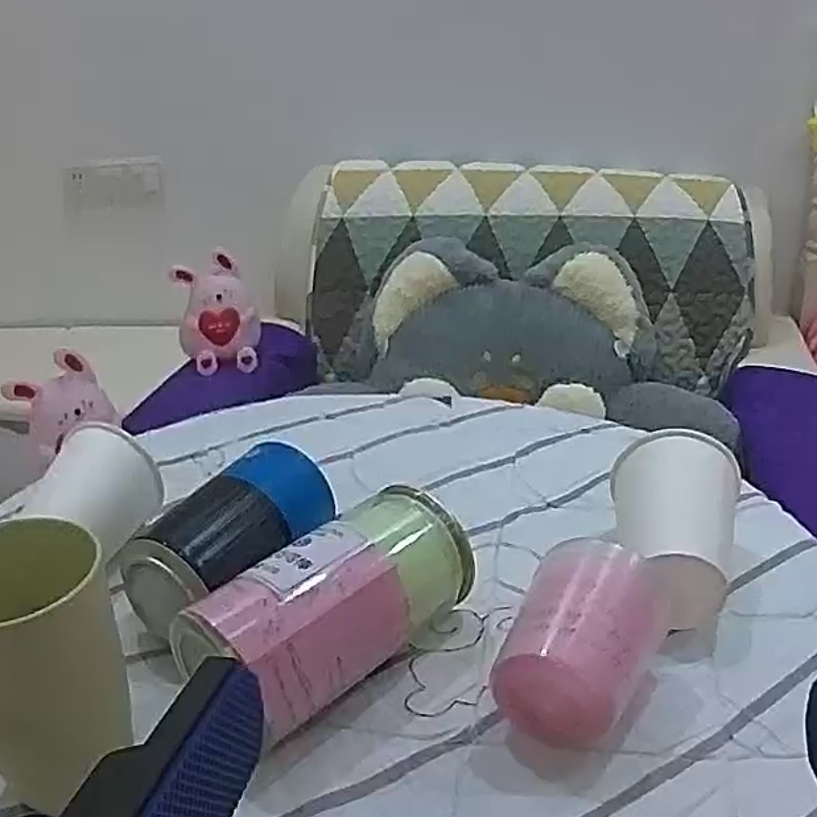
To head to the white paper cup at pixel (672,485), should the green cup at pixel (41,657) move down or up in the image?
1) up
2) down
1
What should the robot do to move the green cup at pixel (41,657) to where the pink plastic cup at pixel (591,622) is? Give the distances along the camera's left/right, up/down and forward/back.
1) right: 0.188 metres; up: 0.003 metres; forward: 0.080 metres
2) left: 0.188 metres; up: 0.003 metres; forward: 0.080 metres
1
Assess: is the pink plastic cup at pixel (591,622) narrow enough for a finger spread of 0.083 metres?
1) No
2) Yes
2
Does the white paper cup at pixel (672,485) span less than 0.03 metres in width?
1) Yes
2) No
2
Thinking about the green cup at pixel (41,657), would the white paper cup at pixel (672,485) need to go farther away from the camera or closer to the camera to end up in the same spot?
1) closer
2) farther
1
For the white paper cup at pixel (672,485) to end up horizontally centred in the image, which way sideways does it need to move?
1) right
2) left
2
